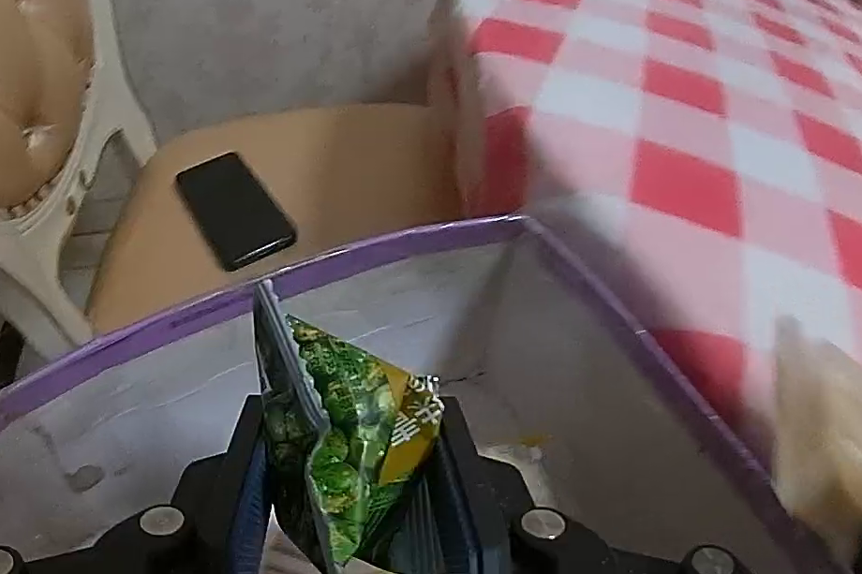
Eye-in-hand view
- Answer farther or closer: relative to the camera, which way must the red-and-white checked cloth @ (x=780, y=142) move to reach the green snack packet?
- closer
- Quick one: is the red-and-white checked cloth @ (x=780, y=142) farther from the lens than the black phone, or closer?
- closer
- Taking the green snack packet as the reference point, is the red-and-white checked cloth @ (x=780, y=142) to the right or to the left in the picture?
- right
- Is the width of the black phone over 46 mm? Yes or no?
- yes
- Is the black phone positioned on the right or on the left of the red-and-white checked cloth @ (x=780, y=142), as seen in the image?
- left
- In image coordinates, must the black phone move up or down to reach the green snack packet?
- down
